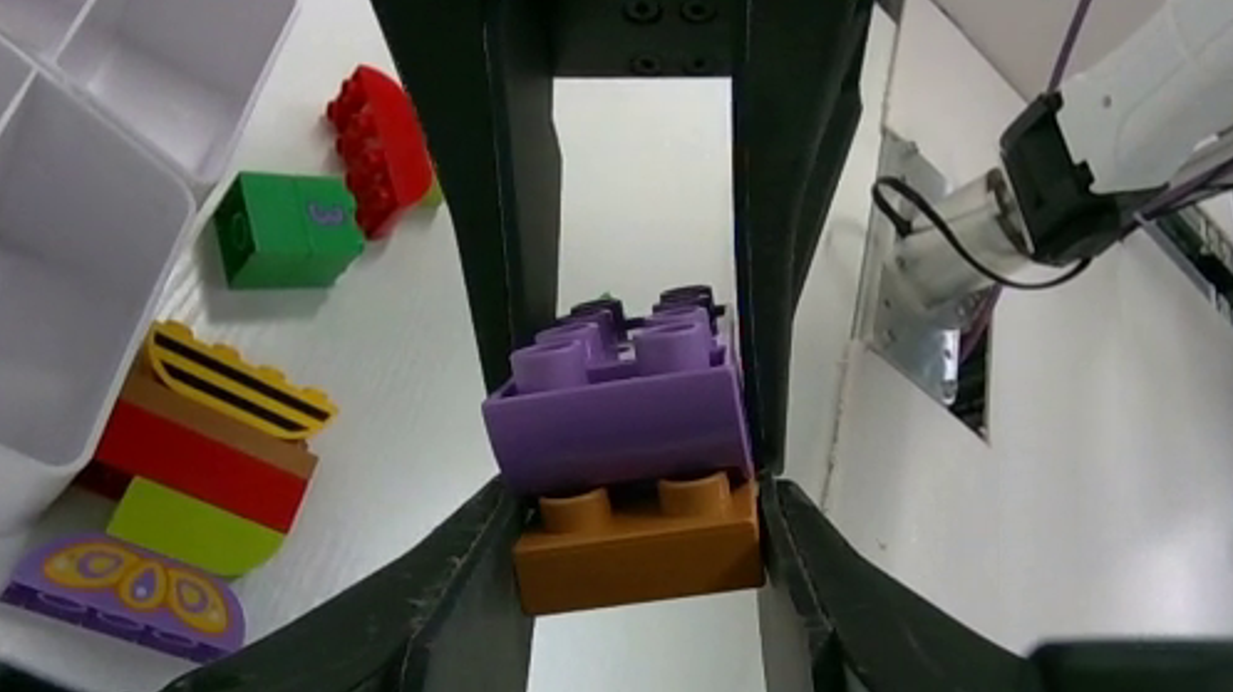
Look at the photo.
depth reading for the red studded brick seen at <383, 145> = 15.0 inches
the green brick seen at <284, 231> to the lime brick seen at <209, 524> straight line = 4.2 inches
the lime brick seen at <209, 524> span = 1.8 inches
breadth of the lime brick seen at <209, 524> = 0.7 inches
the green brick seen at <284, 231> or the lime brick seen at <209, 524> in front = the lime brick
